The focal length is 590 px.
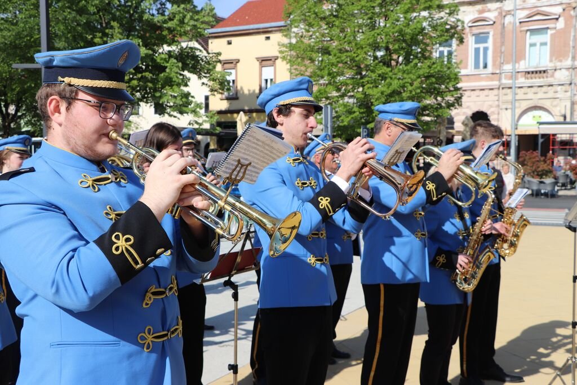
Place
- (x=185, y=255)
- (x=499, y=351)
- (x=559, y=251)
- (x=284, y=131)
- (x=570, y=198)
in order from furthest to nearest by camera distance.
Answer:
(x=570, y=198) → (x=559, y=251) → (x=499, y=351) → (x=284, y=131) → (x=185, y=255)

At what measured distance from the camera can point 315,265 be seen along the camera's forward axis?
3488mm

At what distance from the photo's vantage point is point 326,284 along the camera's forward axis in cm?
347

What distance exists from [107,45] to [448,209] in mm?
3511

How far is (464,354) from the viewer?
516 cm

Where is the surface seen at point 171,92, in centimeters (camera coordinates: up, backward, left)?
(409, -2422, 481)

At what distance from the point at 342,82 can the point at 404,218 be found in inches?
907

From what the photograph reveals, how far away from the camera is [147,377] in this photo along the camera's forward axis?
2.11 m

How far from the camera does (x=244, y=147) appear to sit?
8.66 feet

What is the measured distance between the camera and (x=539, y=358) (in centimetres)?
582

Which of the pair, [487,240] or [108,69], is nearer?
[108,69]

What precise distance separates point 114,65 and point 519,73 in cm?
3357

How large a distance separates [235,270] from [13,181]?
8.42ft

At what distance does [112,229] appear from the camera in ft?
6.26

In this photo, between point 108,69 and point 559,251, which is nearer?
point 108,69

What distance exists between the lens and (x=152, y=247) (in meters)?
1.93

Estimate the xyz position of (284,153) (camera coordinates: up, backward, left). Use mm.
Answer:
(192, -2918, 21)

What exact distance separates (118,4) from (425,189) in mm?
22076

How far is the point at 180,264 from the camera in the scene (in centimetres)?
243

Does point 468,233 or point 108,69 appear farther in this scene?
point 468,233

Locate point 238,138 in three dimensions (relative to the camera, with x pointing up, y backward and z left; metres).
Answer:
(0.24, -2.62, 0.22)

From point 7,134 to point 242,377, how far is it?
2259 centimetres

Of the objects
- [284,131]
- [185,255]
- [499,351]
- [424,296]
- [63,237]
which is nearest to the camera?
[63,237]
